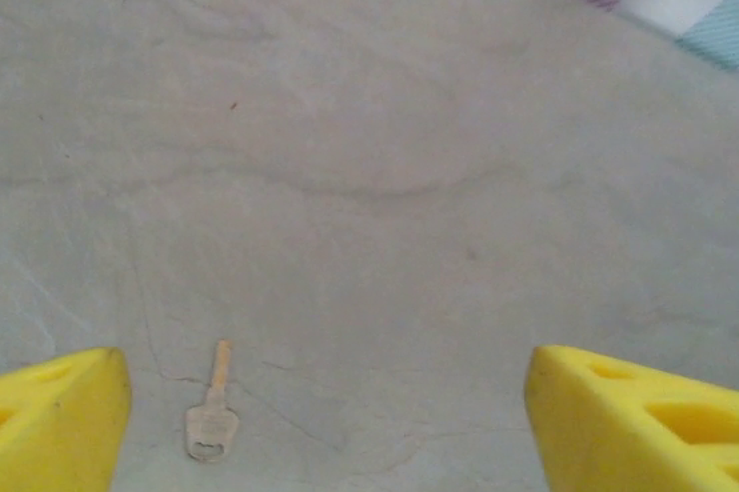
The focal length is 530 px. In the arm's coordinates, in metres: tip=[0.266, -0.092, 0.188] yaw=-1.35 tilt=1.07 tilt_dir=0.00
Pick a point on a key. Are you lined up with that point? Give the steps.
Key: at (211, 423)
Going straight down, the gripper lands at: (182, 459)
Offset right in the image ≈ 0.011 m
Offset up in the image ≈ 0.015 m
Image right, in the arm's axes = (cos(yaw), sin(yaw)) = (cos(-1.35), sin(-1.35)) = (0.219, -0.976)
Image up, in the arm's axes = (-sin(yaw), cos(yaw)) = (0.976, 0.219)
Move = offset right × image right + offset up × image up = 0.011 × (0.219, -0.976) + 0.015 × (0.976, 0.219) = (0.017, -0.007) m
New position = tip + move = (0.266, -0.092) + (0.017, -0.007) = (0.283, -0.099) m
Length of the move = √(0.017² + (-0.007)²) = 0.018 m
Lined up (within 0.02 m)? 0.018 < 0.02, so yes
